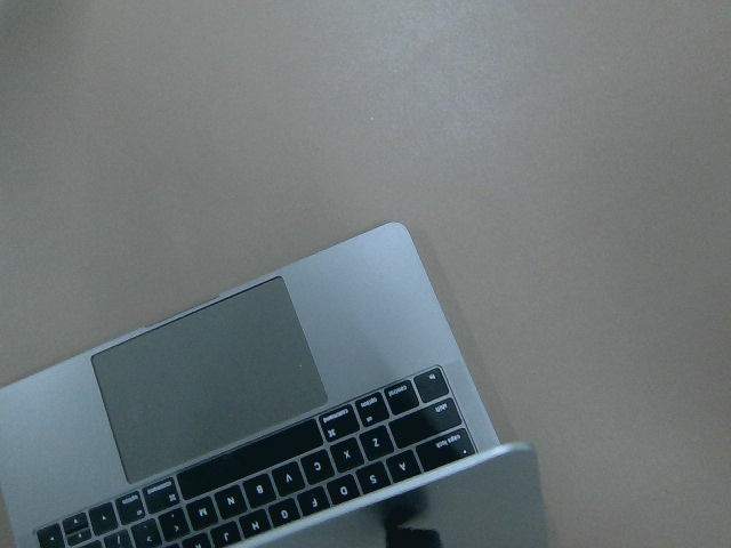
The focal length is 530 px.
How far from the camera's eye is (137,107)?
37.5cm

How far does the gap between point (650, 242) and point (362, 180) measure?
0.18 meters

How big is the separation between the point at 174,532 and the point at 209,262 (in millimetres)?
168

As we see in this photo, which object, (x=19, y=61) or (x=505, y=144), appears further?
(x=19, y=61)

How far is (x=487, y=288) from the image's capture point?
32.7 cm

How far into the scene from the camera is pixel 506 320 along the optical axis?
32.3 cm

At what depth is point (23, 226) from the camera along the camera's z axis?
37.1 centimetres

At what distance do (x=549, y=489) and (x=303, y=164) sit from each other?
0.828ft

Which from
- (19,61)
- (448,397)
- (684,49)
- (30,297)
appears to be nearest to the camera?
(448,397)

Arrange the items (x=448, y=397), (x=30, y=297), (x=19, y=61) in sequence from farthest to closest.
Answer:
(x=19, y=61)
(x=30, y=297)
(x=448, y=397)

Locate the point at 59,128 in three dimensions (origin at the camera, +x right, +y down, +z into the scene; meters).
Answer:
(-0.221, -0.104, 0.379)

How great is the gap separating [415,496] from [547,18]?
12.68 inches

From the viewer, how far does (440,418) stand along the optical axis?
0.31 meters

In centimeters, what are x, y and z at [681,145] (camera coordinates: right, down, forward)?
(19.5, -7.9, 32.6)

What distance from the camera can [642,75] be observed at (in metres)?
0.34

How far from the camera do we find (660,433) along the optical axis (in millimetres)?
304

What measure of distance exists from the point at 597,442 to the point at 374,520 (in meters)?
0.20

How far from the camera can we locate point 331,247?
335 mm

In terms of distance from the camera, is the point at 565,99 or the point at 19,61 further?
the point at 19,61

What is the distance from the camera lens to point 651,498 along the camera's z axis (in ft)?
0.98

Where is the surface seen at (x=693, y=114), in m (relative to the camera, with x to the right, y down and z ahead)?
(0.204, -0.098, 0.328)

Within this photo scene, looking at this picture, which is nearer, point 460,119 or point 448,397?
point 448,397

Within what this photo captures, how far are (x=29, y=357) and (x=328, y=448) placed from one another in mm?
214
